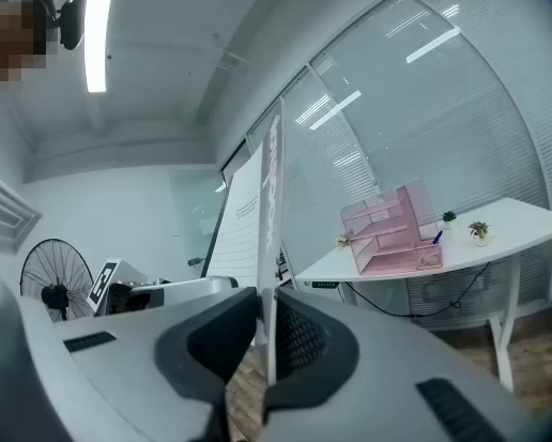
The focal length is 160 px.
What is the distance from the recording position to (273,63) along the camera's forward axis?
130.5cm

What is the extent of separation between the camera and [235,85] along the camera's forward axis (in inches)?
70.11

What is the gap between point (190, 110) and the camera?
217.5cm

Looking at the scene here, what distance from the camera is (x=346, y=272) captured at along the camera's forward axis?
2.283ft

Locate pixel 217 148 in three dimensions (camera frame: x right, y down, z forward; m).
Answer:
(-0.954, -1.198, 2.399)

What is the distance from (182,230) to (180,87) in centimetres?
213.4

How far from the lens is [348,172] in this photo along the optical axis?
1133 mm

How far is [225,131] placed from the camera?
7.064 ft

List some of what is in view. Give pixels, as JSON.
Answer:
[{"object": "notebook", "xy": [266, 196]}, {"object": "desk organizer", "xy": [392, 227]}]

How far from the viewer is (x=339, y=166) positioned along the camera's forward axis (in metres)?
1.17

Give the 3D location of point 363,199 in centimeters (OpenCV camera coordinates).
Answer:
(63.4, -14.8, 109.8)

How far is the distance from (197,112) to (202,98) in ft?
0.99

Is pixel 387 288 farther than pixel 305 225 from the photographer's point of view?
No

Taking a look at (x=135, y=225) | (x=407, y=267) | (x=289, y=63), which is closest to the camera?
(x=407, y=267)

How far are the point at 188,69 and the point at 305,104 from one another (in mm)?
1806

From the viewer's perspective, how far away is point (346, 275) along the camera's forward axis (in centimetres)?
66.1

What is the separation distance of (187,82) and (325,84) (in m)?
2.03

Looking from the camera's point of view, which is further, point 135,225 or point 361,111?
point 135,225
